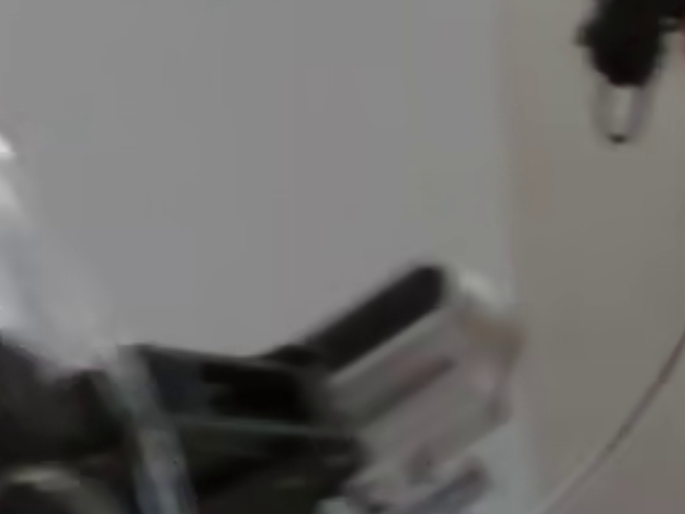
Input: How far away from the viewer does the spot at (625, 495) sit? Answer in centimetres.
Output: 163.5
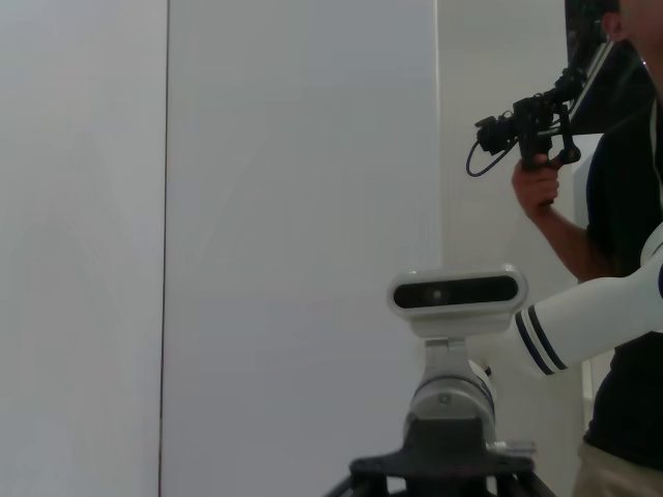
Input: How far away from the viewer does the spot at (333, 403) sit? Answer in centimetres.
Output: 83.7
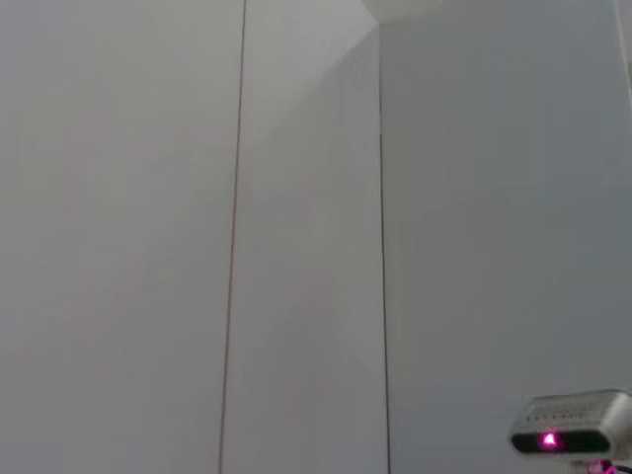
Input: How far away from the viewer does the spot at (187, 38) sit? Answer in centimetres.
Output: 62.1
